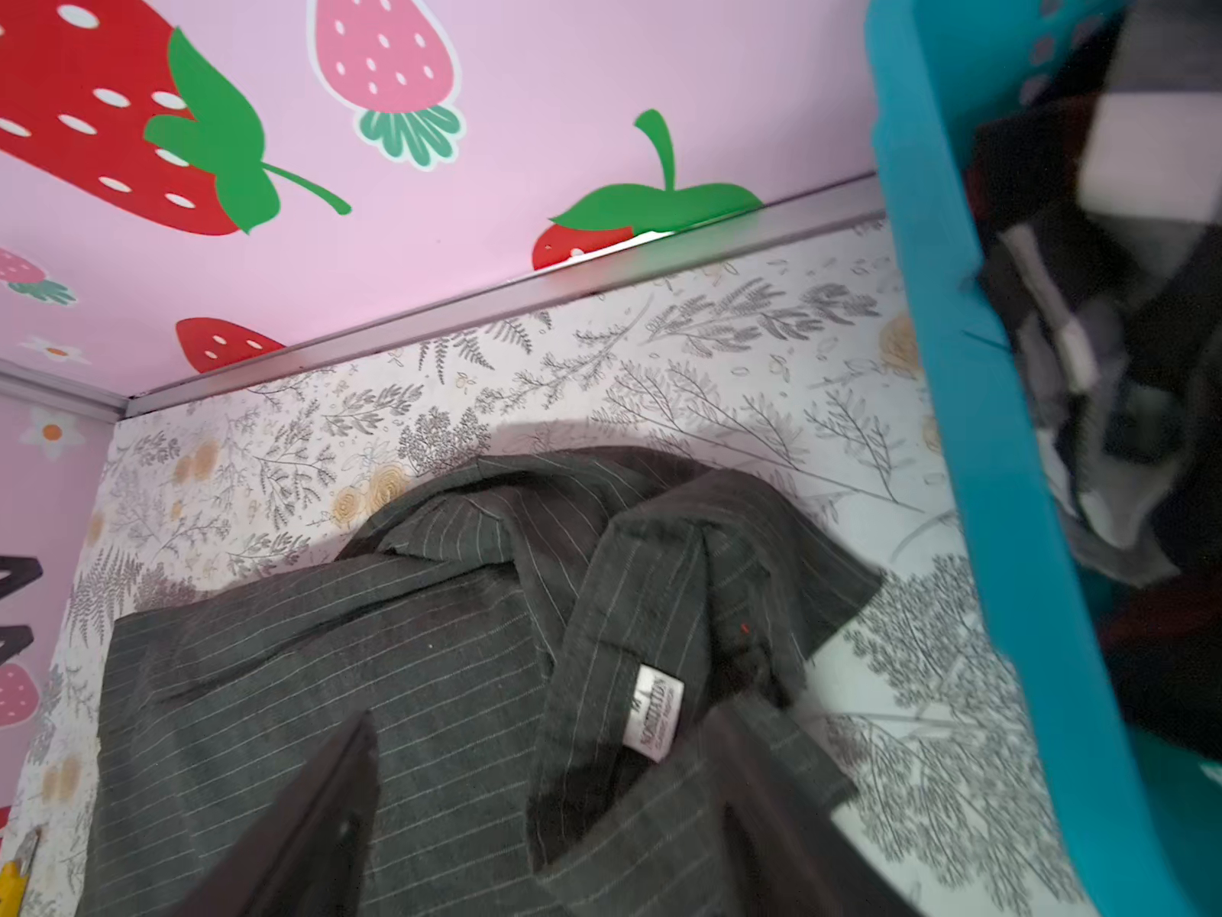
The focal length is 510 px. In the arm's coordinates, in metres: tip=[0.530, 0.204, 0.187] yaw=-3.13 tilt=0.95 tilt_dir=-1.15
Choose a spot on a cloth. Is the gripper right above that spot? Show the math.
Cloth: at (542, 575)
Going straight down, the gripper lands at: (718, 693)
Error right in the picture ≈ -0.069 m
Error up in the picture ≈ 0.050 m
Picture right, in the arm's axes = (cos(yaw), sin(yaw)) = (cos(-3.13), sin(-3.13)) = (-1.000, -0.012)
Picture up, in the arm's axes = (-sin(yaw), cos(yaw)) = (0.012, -1.000)
Move = error right × picture right + error up × picture up = -0.069 × (-1.000, -0.012) + 0.050 × (0.012, -1.000) = (0.070, -0.049) m
New position = tip + move = (0.530, 0.204) + (0.070, -0.049) = (0.600, 0.155) m
Distance to move = √(0.070² + (-0.049)²) = 0.085 m
Lined up (within 0.02 m)? 0.085 ≥ 0.02, so no
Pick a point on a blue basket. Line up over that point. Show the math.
Blue basket: at (1142, 823)
Going straight down, the gripper lands at: (718, 693)
Error right in the picture ≈ 0.096 m
Error up in the picture ≈ -0.013 m
Picture right, in the arm's axes = (cos(yaw), sin(yaw)) = (cos(-3.13), sin(-3.13)) = (-1.000, -0.012)
Picture up, in the arm's axes = (-sin(yaw), cos(yaw)) = (0.012, -1.000)
Move = error right × picture right + error up × picture up = 0.096 × (-1.000, -0.012) + (-0.013) × (0.012, -1.000) = (-0.096, 0.012) m
New position = tip + move = (0.530, 0.204) + (-0.096, 0.012) = (0.434, 0.216) m
Distance to move = √((-0.096)² + 0.012²) = 0.097 m
Lined up before moving (within 0.02 m)? 0.097 ≥ 0.02, so no
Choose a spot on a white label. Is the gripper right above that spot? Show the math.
White label: at (649, 733)
Going straight down, the gripper lands at: (718, 693)
Error right in the picture ≈ -0.027 m
Error up in the picture ≈ -0.014 m
Picture right, in the arm's axes = (cos(yaw), sin(yaw)) = (cos(-3.13), sin(-3.13)) = (-1.000, -0.012)
Picture up, in the arm's axes = (-sin(yaw), cos(yaw)) = (0.012, -1.000)
Move = error right × picture right + error up × picture up = -0.027 × (-1.000, -0.012) + (-0.014) × (0.012, -1.000) = (0.027, 0.014) m
New position = tip + move = (0.530, 0.204) + (0.027, 0.014) = (0.557, 0.218) m
Distance to move = √(0.027² + 0.014²) = 0.030 m
Lined up (within 0.02 m)? 0.030 ≥ 0.02, so no
